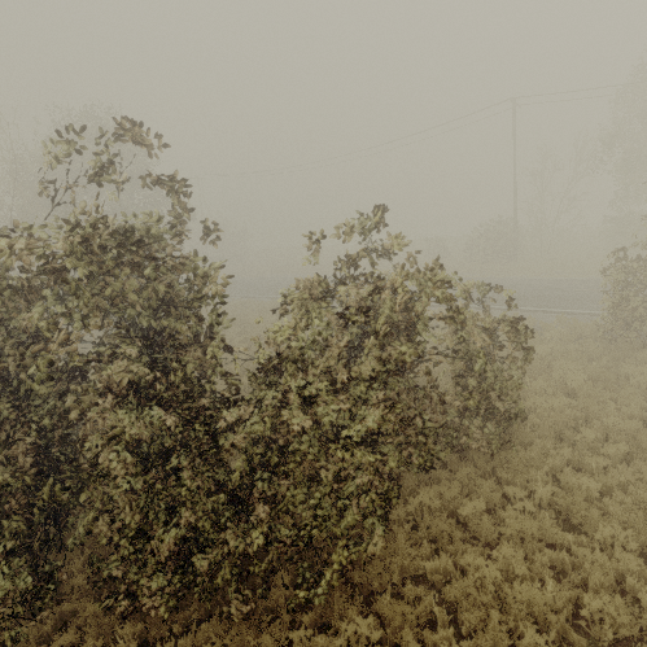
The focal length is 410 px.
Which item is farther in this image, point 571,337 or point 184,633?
point 571,337

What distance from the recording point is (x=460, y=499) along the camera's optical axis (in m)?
8.21

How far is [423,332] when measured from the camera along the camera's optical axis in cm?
651

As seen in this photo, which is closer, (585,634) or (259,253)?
(585,634)

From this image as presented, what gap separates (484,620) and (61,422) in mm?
7689

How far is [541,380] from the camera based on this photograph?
11687mm

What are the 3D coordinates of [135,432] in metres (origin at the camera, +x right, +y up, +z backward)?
(-2.51, -1.46, -5.88)

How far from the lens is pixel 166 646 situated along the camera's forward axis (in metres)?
6.38

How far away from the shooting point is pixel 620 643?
5561 millimetres

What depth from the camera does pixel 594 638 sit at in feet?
18.6

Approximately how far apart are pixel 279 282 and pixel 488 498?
30206mm

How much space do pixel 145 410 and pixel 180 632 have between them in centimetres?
364

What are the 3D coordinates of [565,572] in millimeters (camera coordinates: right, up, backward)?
(3978, -4055, -6683)

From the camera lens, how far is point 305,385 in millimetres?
5833

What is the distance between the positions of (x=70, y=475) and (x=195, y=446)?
3.03 meters

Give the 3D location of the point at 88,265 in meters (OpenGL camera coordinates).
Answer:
(-3.34, 0.85, -6.18)

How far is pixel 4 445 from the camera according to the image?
722 cm

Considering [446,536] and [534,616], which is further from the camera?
[446,536]

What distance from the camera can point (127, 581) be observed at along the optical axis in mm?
6375

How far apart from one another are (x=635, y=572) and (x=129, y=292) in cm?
922

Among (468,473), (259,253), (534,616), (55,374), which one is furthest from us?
(259,253)

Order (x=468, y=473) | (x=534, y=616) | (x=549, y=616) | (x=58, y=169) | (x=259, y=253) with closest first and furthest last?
1. (x=549, y=616)
2. (x=534, y=616)
3. (x=468, y=473)
4. (x=58, y=169)
5. (x=259, y=253)
